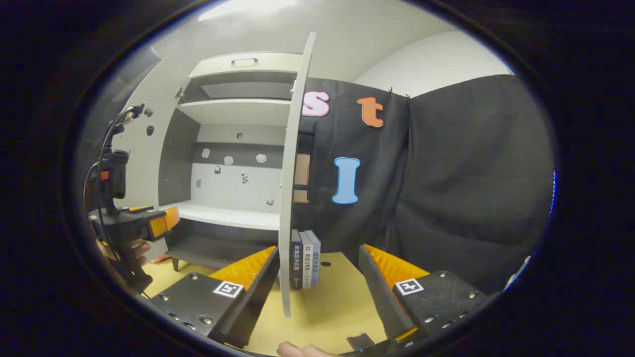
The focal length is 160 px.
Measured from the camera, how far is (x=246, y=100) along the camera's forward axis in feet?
1.451

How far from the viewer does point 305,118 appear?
2.831 ft

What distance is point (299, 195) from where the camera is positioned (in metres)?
0.855

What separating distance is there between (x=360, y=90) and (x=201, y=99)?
39.16 inches

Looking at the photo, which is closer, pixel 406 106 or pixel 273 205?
pixel 273 205

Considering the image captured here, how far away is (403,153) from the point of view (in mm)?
962

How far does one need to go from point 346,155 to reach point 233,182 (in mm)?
626

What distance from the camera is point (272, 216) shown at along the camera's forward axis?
576mm

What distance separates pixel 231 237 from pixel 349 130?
0.921 meters

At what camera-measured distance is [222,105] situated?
443 millimetres

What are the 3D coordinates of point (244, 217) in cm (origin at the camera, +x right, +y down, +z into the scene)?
(-26.3, 14.2, 50.9)

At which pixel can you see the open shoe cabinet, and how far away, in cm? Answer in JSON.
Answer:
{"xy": [233, 148], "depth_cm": 66.6}

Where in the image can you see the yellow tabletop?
[332,307]

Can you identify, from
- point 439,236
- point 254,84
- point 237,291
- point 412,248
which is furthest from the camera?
point 412,248

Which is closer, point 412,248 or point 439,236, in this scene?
point 439,236

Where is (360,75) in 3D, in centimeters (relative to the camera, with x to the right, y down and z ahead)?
(57.2, -163.3, 163.8)

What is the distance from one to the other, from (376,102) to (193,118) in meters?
1.117

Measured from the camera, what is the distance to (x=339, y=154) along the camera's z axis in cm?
88.9

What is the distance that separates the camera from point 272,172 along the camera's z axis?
0.715 m
